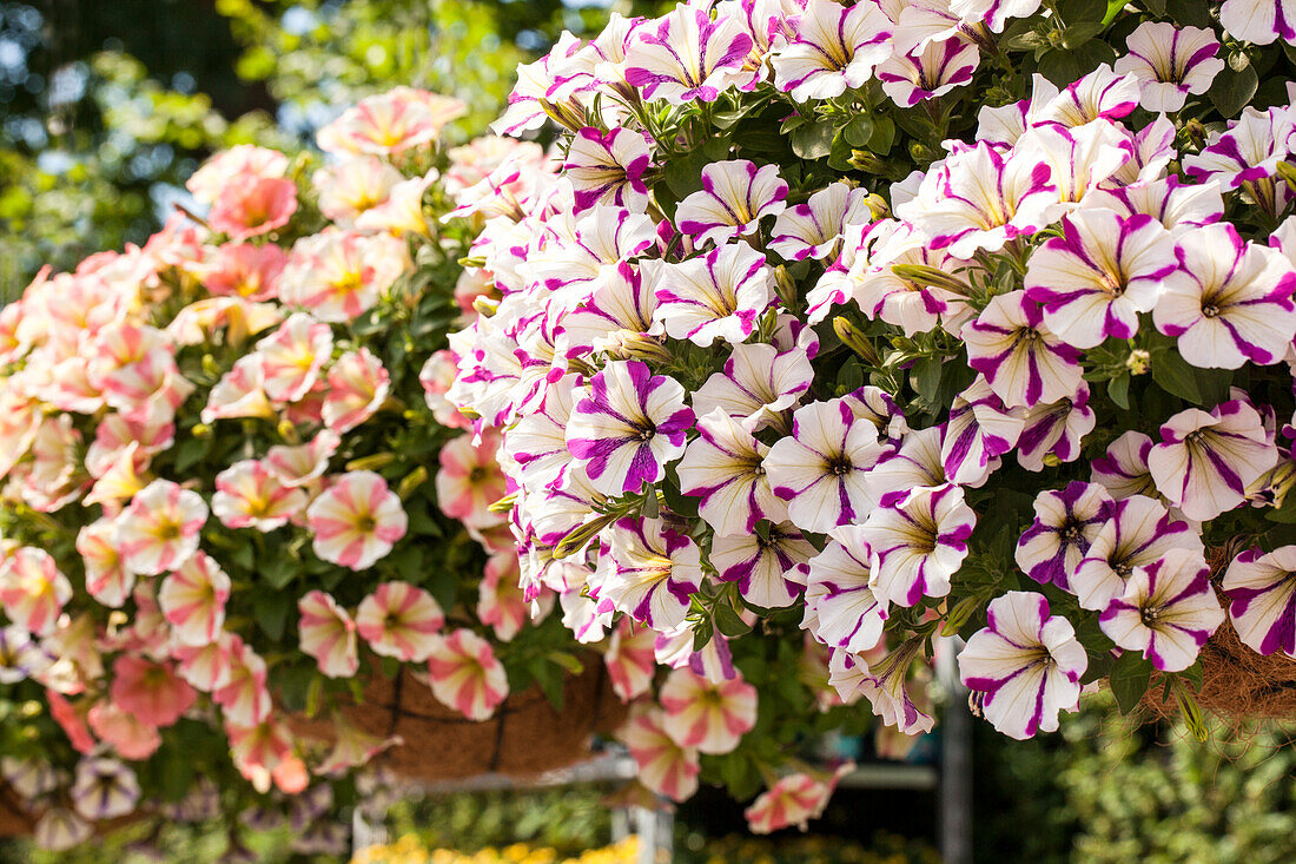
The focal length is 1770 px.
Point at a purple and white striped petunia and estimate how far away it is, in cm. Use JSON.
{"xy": [1101, 275], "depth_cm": 78.7}
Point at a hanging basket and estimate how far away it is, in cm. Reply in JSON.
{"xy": [483, 739], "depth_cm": 128.7}
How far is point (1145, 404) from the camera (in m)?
0.841
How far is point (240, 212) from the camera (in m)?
1.308
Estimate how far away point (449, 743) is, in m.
1.285
